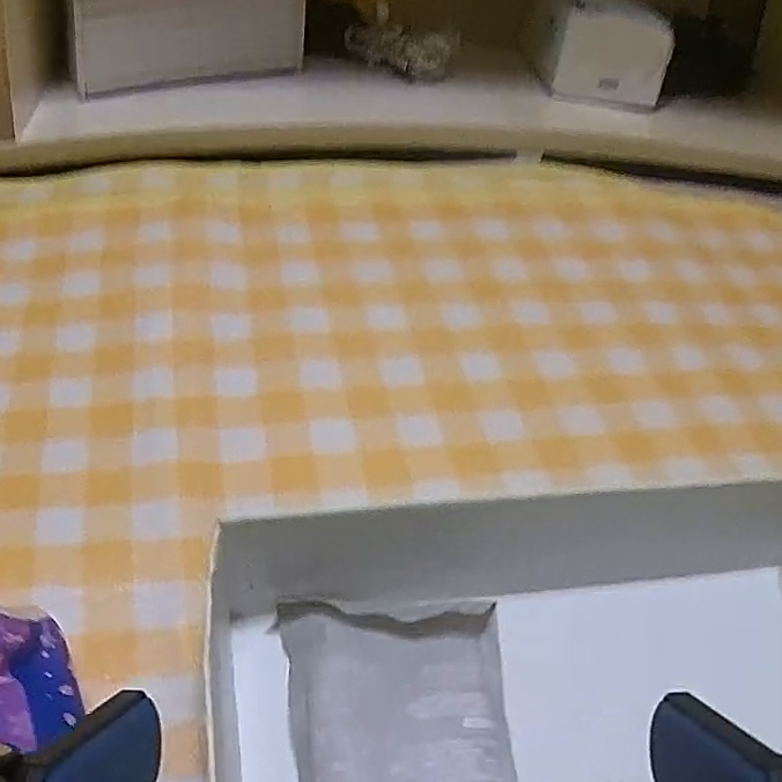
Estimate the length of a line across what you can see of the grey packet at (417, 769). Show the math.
Physical size ≈ 6.6 cm
Edges: (298, 779), (513, 762)
Size in pixels = √((513 - 298)² + (779 - 762)²) = 216 px
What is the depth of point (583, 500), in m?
0.30
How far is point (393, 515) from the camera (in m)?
0.29
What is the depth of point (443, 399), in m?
0.40
